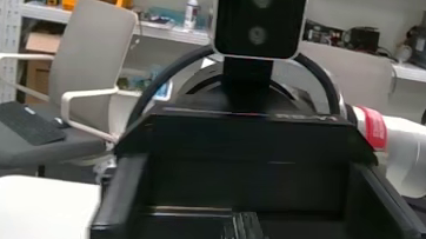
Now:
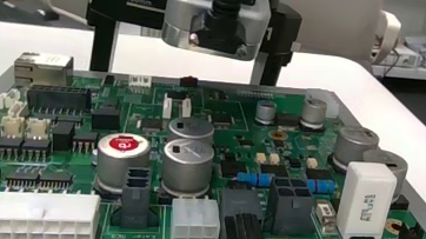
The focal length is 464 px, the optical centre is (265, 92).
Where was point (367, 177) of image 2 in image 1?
out of view
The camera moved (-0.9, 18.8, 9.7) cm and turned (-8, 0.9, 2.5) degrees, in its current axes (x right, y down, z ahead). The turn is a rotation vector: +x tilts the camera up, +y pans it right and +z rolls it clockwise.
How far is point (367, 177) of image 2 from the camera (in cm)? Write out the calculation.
In image 1: out of view, so can't triangulate
Estimated depth ≈ 14.2 cm
